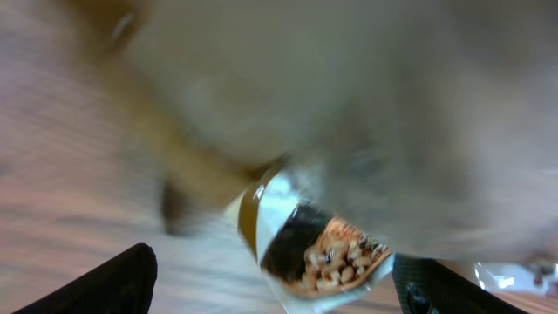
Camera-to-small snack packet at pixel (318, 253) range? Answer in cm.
9.8
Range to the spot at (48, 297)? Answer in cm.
6.0
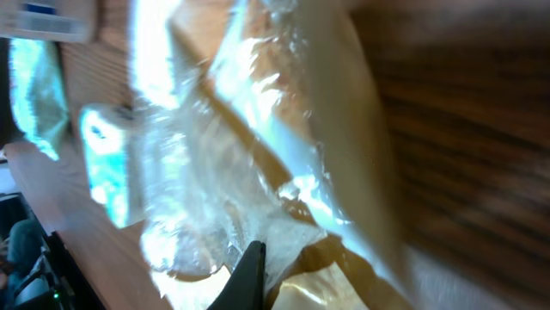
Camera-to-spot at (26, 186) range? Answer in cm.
62.7
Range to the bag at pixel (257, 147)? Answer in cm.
11.9
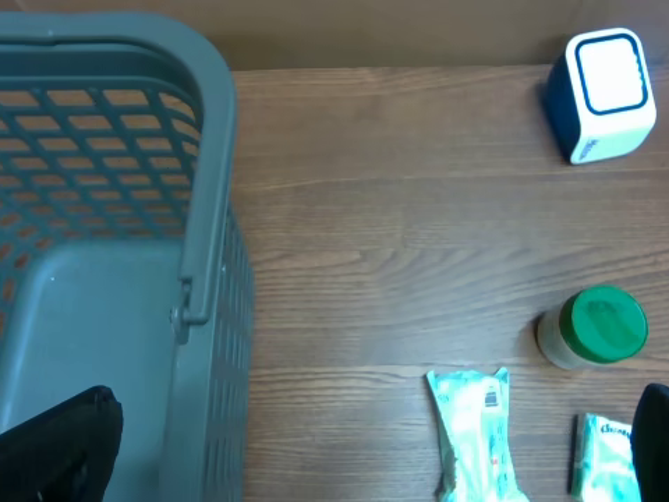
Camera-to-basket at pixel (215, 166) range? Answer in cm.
22.4
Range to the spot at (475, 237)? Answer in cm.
49.5
